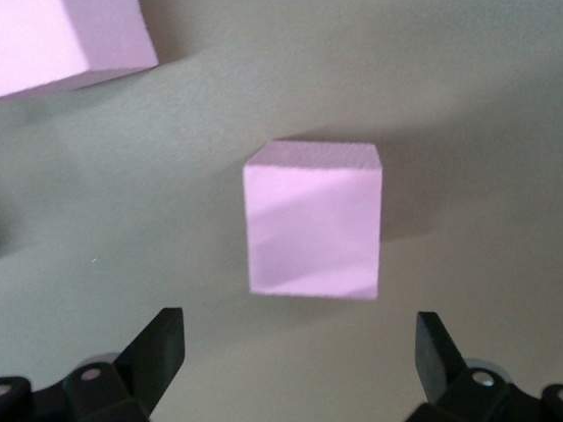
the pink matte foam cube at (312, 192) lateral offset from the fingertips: right: 0.5 cm
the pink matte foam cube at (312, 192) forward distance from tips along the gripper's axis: 1.2 cm
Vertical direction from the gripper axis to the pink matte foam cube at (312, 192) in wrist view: up
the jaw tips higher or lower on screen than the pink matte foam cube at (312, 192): lower
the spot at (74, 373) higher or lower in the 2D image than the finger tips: lower
